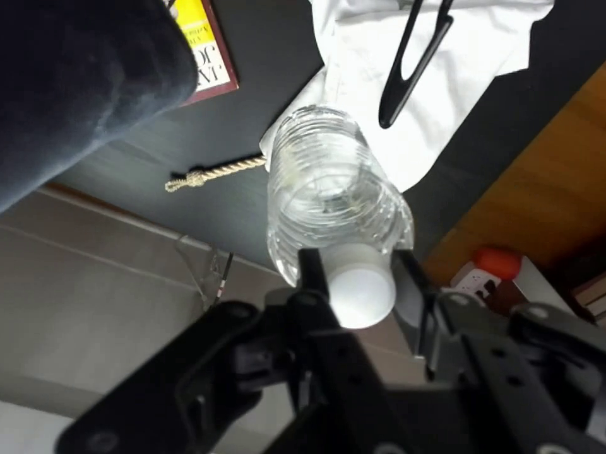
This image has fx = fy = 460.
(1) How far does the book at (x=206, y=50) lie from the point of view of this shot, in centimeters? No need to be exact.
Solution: Roughly 54 cm
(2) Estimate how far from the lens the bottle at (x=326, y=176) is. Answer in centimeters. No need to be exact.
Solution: Roughly 20 cm
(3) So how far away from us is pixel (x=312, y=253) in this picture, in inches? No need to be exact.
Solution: Roughly 6 in
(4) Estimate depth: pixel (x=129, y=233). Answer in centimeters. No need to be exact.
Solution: Roughly 111 cm
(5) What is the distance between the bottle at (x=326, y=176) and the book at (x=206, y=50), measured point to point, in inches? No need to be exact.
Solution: Roughly 16 in
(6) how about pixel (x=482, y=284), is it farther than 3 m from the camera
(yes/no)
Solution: No
